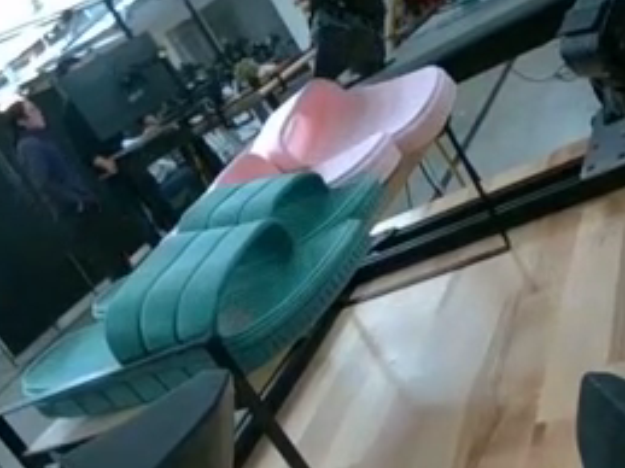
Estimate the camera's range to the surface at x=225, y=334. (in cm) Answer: 42.1 centimeters
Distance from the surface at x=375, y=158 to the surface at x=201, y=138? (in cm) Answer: 412.4 centimeters
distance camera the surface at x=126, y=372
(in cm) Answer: 45.0 centimeters
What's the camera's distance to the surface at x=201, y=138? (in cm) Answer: 459.5 centimeters
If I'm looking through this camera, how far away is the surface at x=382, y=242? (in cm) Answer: 91.6 centimeters
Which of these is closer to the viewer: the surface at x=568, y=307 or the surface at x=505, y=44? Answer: the surface at x=568, y=307
